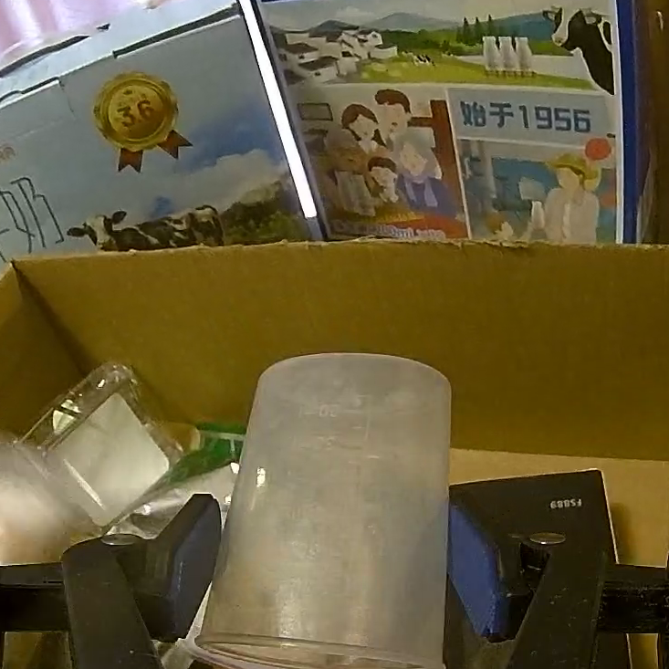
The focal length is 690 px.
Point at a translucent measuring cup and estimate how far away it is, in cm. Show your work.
Position in the image: (338, 508)
Endpoints: (228, 512), (448, 523)
Span in the image = sqrt((448 - 228)^2 + (523 - 512)^2) = 220 px
True span ≈ 4.3 cm
Depth = focal length * true span / span in the image = 690 * 4.3 / 220 = 13.5 cm
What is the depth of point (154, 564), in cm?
10.1
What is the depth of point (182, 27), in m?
0.328
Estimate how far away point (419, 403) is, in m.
0.142
